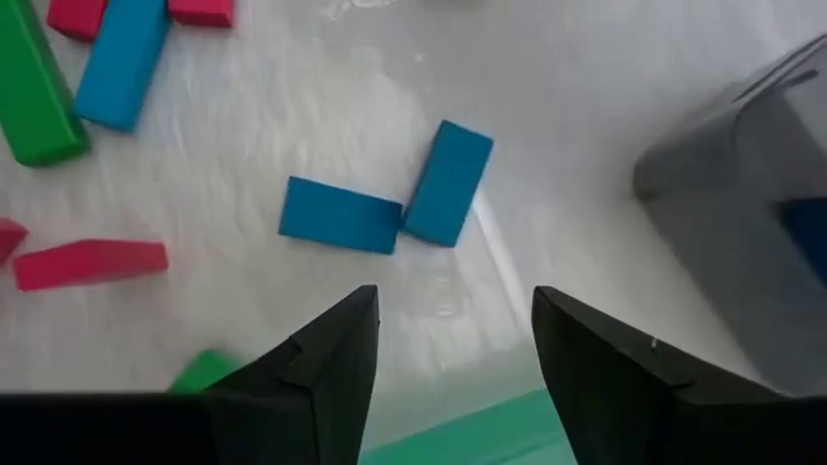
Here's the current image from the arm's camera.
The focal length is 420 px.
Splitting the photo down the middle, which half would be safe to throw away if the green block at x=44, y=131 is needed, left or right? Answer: right
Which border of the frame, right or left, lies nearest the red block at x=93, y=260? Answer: left
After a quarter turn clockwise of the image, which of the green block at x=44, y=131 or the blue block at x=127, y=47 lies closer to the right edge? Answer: the blue block
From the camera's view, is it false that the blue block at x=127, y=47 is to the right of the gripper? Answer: yes
